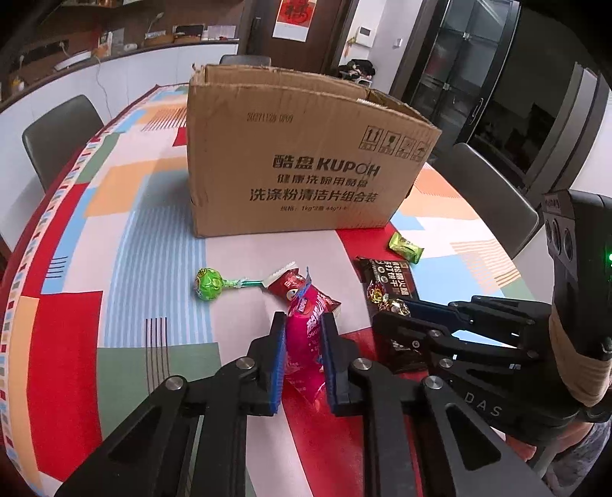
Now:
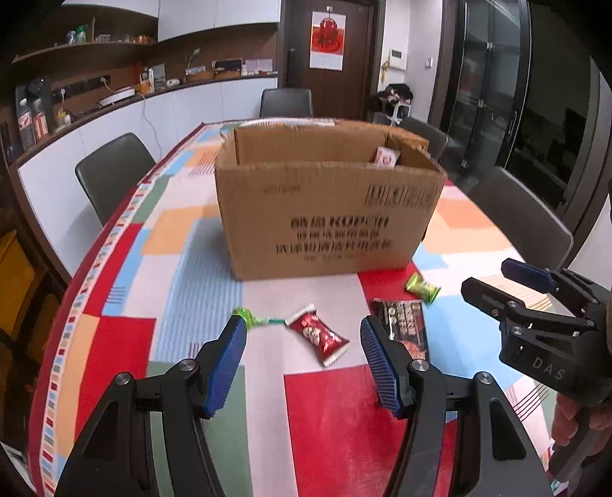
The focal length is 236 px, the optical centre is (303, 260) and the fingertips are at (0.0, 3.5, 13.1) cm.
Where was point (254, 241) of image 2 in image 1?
[226, 184]
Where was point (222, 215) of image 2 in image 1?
[189, 149]
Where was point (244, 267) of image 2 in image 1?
[209, 219]
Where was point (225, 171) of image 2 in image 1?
[204, 87]
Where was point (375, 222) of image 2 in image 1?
[365, 171]
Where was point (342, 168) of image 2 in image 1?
[344, 100]
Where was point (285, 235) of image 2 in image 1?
[265, 176]
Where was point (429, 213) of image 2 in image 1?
[418, 169]
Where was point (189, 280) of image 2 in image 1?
[140, 241]
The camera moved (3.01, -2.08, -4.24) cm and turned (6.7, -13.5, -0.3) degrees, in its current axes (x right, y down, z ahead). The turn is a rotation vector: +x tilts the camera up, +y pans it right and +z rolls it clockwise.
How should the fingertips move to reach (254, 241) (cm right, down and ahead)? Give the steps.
In image 1: (226, 184)
Lens distortion: too large to triangulate
Depth ≈ 23.2 cm
Right of the camera = (x - centre x) * depth / focal length = (254 - 303) * 23.2 / 236 = -4.8 cm
Down from the camera = (y - centre y) * depth / focal length = (241 - 260) * 23.2 / 236 = -1.9 cm
Offset = (right, down, depth) - fingertips = (-4.8, -1.9, 23.2) - (0.0, 3.5, 13.1) = (-4.8, -5.4, 10.1) cm
Between the fingers? no
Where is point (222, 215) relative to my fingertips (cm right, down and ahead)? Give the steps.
In image 1: (189, 149)
Lens distortion: too large to triangulate
Depth ≈ 20.6 cm
Right of the camera ≈ -7.5 cm
Down from the camera ≈ -4.2 cm
Offset = (right, down, depth) - fingertips = (-7.5, -4.2, 20.6) - (0.0, 3.5, 13.1) = (-7.5, -7.7, 7.5) cm
Between the fingers? no
